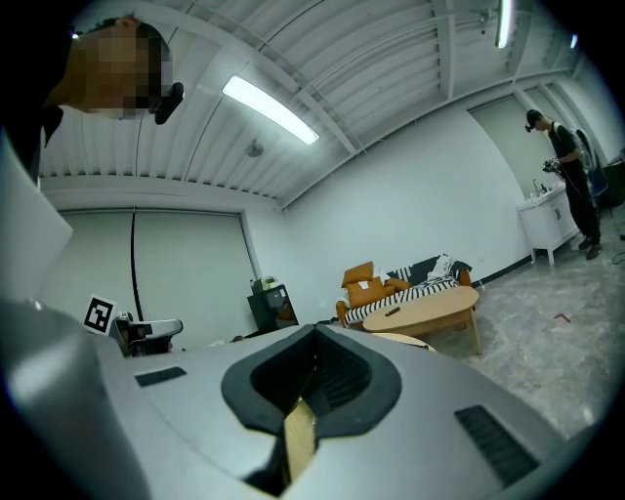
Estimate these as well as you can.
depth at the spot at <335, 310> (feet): 9.1
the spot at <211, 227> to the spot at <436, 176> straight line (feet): 11.6
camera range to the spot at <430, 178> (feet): 5.6
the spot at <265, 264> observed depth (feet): 8.0
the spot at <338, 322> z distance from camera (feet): 8.8
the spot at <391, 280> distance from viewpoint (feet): 6.6
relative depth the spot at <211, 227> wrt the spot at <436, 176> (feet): 1.4
